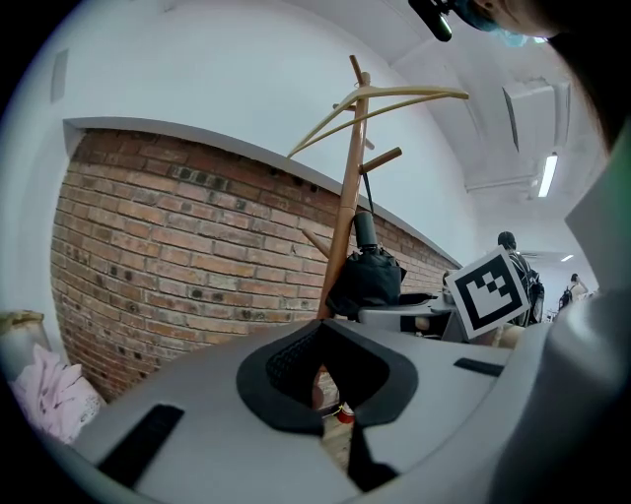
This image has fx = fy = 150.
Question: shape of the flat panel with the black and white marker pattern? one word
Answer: square

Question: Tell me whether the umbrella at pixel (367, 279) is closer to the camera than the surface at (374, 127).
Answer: yep

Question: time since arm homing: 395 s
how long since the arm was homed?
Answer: The arm was homed 395 s ago.

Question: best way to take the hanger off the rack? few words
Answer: lift it up off the peg

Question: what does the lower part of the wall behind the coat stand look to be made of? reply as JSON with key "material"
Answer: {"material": "brick"}

